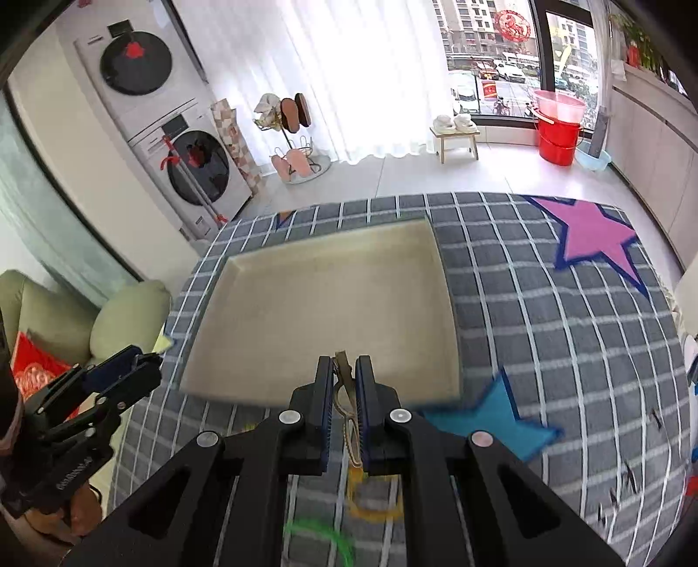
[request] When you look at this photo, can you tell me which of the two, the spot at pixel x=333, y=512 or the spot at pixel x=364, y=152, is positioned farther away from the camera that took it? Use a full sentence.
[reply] Of the spot at pixel x=333, y=512 and the spot at pixel x=364, y=152, the one sitting further away is the spot at pixel x=364, y=152.
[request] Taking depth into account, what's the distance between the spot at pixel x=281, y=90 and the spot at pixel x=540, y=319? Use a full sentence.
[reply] The actual distance between the spot at pixel x=281, y=90 and the spot at pixel x=540, y=319 is close to 1.920 m.
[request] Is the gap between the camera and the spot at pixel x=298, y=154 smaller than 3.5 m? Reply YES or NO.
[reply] YES.
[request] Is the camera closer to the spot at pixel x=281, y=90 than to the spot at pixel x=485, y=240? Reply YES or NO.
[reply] NO.
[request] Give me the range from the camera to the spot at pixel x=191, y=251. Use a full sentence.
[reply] The depth of the spot at pixel x=191, y=251 is 1.054 m.
